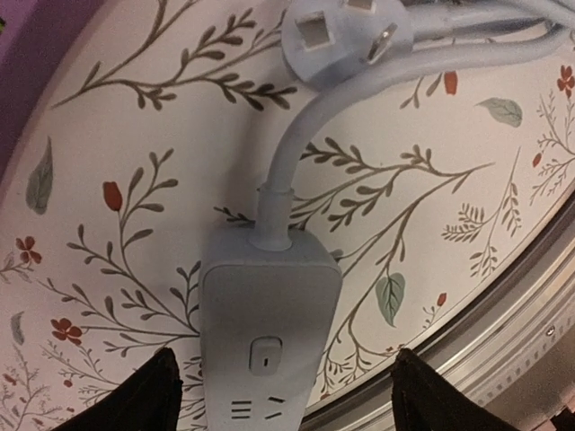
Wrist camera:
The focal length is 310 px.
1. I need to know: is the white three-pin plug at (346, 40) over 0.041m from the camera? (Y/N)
Y
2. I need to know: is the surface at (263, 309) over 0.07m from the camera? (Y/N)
Y
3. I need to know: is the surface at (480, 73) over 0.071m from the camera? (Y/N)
Y
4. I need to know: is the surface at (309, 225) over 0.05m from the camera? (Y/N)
Y
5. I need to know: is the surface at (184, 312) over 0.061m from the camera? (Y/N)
Y
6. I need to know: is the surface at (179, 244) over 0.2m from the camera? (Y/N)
N
